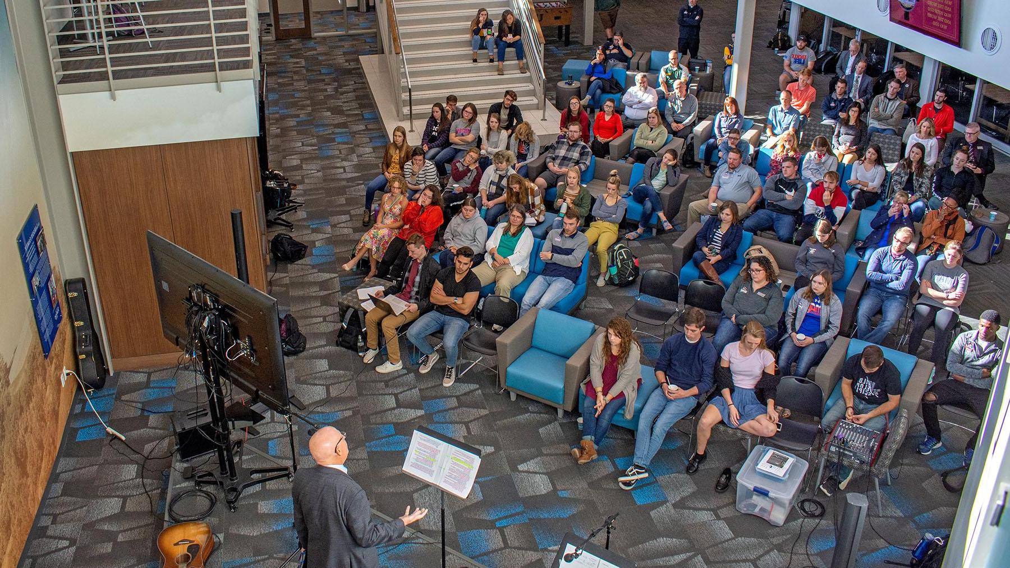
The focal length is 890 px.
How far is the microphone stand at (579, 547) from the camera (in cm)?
474.2
